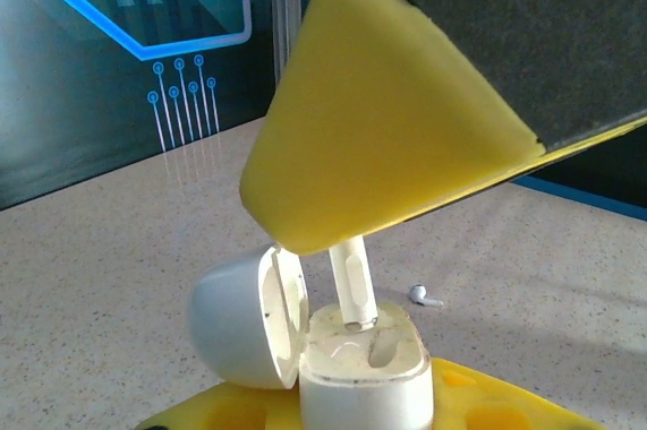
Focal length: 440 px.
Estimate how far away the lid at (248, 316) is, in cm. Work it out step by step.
Real size ≈ 1.9 cm
Edge pixels: (248, 252), (248, 386)
Size in the image = 386 - 252 = 134 px
Depth = focal length × real size / size in the image = 440 × 1.9 / 134 = 6.2 cm
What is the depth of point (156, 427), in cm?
6.1
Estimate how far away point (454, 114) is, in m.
0.050
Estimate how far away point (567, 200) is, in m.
0.612
